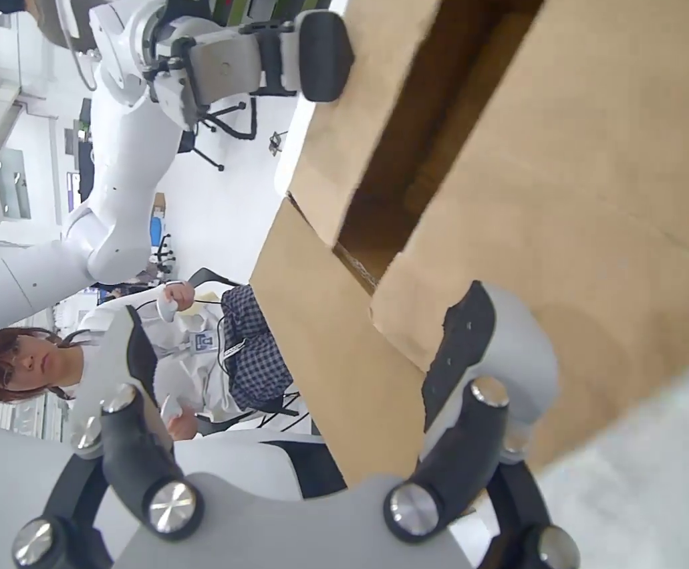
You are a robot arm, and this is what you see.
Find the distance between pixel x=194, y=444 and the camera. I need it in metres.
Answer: Its depth is about 0.429 metres.
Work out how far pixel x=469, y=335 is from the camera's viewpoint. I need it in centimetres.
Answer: I'd say 9.2 centimetres.
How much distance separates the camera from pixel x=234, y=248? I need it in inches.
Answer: 95.4 inches from the camera.
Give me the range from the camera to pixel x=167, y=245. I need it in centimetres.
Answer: Roughly 401.8 centimetres from the viewpoint.
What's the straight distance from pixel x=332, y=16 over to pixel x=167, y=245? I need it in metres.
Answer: I get 4.516 metres.
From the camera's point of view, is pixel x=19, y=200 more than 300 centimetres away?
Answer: Yes
